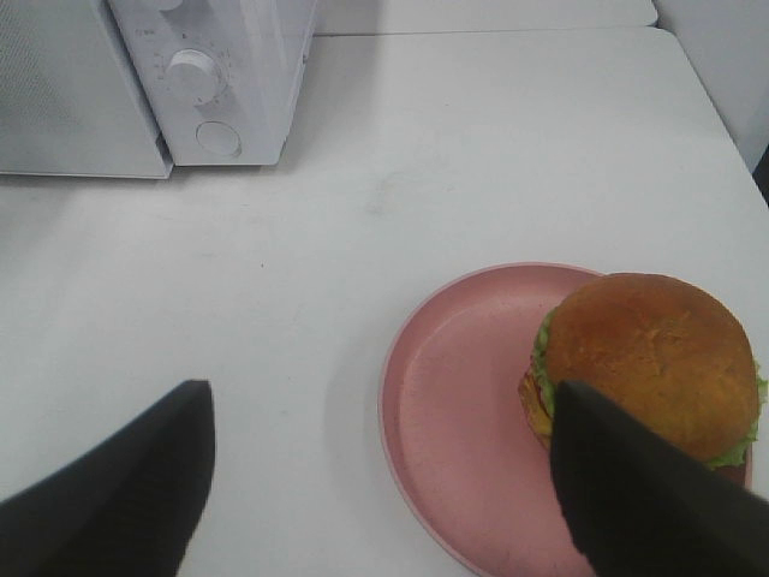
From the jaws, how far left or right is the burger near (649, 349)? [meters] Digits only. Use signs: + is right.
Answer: +0.126
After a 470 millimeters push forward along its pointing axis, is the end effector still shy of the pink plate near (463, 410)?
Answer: No
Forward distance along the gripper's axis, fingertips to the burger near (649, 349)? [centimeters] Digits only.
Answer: 14.5
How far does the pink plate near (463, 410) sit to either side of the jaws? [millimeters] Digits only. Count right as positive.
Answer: +54
